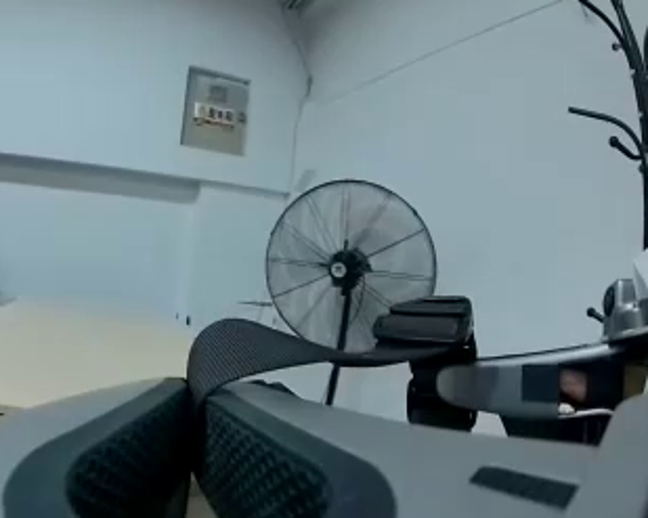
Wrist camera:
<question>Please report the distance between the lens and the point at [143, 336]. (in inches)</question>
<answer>40.1 inches</answer>
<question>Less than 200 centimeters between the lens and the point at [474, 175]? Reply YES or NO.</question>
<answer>YES</answer>
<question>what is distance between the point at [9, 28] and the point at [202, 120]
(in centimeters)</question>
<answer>139.0 centimeters</answer>
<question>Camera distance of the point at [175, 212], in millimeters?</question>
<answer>1859 millimeters</answer>
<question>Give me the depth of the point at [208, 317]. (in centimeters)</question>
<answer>209.0 centimeters</answer>
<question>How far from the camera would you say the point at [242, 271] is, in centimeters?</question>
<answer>219.9 centimeters</answer>
